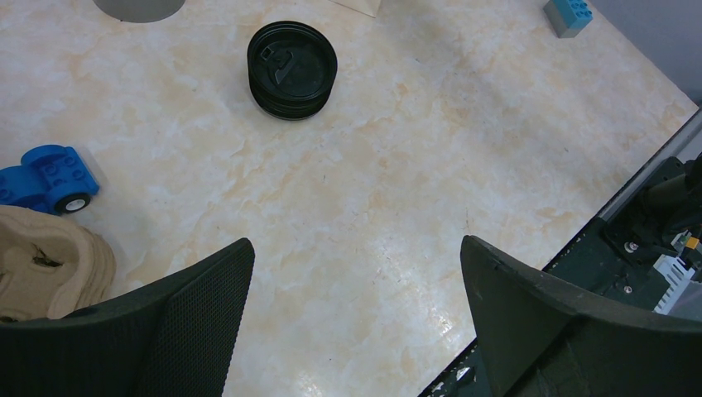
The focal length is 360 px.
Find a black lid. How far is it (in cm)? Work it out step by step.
Location: (290, 55)
Opposite edges: (292, 21), (292, 119)
Apparent span = 119 - 21 = 98 px
True span ≈ 10.2 cm
Depth = focal length · true span / apparent span = 360 · 10.2 / 98 = 37.5 cm
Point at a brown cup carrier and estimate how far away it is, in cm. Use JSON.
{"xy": [57, 258], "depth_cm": 27.6}
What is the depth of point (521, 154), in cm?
46.6
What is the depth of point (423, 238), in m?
0.395
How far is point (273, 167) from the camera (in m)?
0.388
